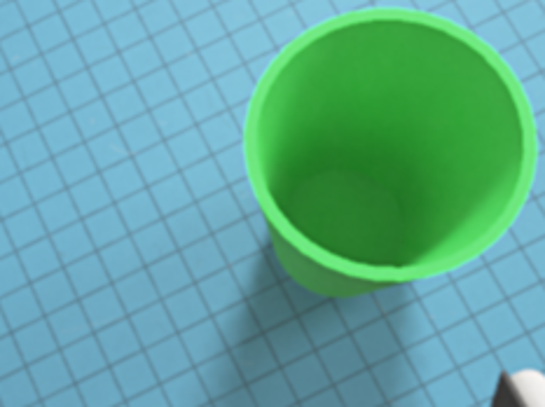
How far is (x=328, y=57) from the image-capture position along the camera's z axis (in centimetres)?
21.3

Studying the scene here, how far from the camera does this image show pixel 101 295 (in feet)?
0.877

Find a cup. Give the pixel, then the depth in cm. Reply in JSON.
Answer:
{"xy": [387, 150], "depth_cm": 26.2}

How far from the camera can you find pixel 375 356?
26.5 centimetres

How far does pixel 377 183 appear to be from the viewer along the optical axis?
0.923 ft

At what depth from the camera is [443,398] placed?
262 millimetres
